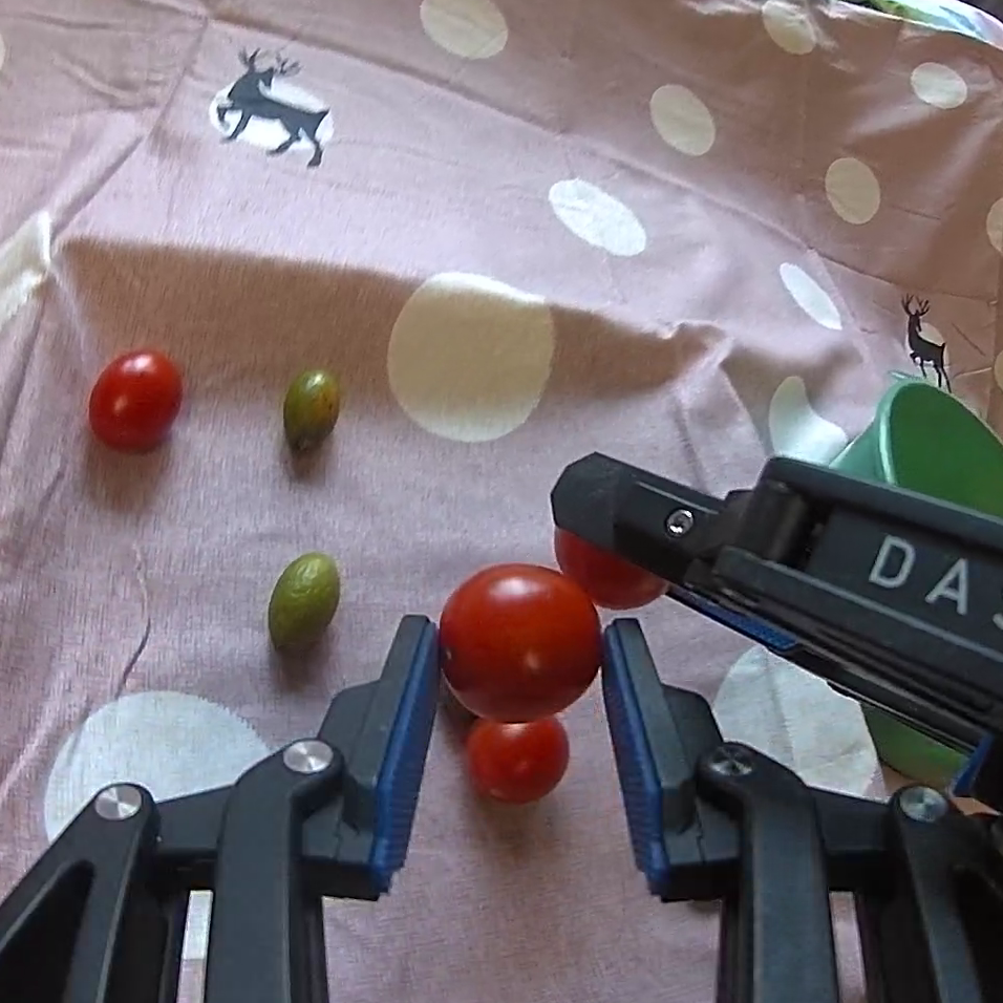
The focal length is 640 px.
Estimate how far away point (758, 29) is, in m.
0.471
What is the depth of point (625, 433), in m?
0.256
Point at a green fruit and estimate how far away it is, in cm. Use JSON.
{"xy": [307, 592], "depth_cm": 15.9}
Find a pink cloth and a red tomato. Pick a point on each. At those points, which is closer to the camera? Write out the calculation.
Pink cloth: pixel (628, 193), depth ≈ 40.0 cm
Red tomato: pixel (517, 630), depth ≈ 11.0 cm
Comparison: 11.0 < 40.0
Closer: red tomato
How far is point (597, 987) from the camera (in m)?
0.136
